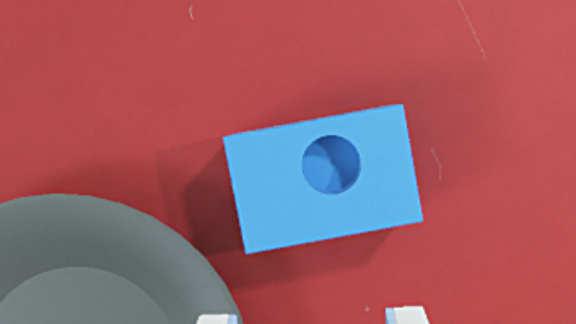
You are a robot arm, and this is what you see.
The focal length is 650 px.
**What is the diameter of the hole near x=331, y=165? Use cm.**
2.3 centimeters

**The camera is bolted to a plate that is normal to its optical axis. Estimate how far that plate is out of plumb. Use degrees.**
84°

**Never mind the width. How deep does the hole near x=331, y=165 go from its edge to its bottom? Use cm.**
1.2 centimeters

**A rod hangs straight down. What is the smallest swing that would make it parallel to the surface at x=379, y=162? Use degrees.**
90°

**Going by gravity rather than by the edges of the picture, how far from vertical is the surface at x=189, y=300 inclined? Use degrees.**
62°

